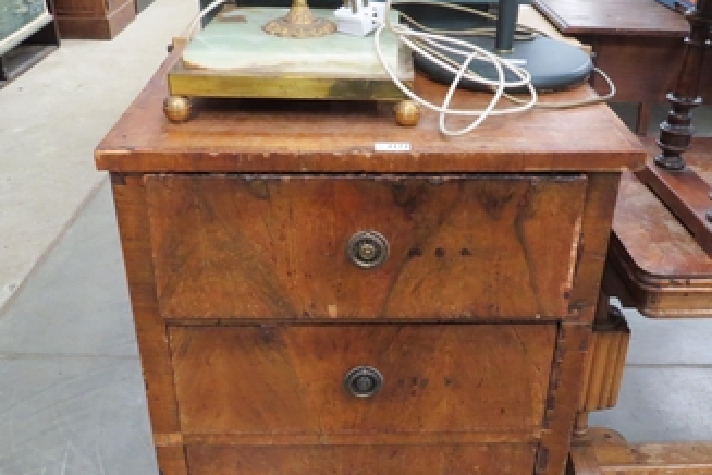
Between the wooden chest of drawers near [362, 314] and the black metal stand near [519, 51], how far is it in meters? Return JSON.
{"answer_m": 0.42}

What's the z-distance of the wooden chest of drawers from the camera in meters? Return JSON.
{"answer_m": 1.23}

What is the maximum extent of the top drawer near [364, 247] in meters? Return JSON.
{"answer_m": 0.47}

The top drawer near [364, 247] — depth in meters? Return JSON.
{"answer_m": 1.17}

